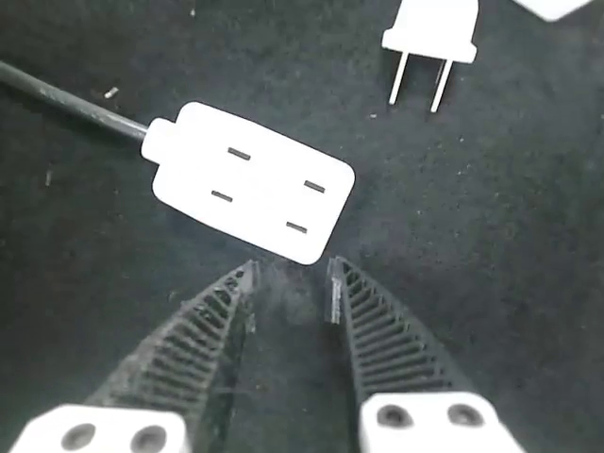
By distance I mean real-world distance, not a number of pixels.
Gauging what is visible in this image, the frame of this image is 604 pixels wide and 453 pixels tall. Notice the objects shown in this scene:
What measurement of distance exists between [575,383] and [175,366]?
0.447ft

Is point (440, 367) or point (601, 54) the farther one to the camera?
point (601, 54)

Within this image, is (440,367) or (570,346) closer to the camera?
(440,367)

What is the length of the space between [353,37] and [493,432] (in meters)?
0.106

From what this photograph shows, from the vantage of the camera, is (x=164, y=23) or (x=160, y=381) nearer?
(x=160, y=381)

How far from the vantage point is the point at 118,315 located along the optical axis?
0.139 metres

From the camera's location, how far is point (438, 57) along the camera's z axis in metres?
0.117

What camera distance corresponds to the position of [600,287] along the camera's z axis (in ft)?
0.463

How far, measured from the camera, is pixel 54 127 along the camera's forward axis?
0.129 m

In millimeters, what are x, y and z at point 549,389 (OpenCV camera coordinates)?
(87, 58, 147)

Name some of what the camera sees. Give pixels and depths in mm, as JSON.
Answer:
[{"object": "loose two-prong plug", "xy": [430, 33], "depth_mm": 114}, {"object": "white outlet block", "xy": [250, 193], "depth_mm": 120}]

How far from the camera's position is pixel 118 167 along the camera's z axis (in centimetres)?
13.1

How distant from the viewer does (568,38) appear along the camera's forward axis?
0.127m

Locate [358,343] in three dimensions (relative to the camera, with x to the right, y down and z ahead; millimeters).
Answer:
(14, 27, 96)

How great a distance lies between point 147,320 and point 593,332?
0.148 m

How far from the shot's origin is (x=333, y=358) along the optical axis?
143mm

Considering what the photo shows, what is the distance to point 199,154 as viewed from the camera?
0.120m

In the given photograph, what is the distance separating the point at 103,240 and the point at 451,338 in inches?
4.61
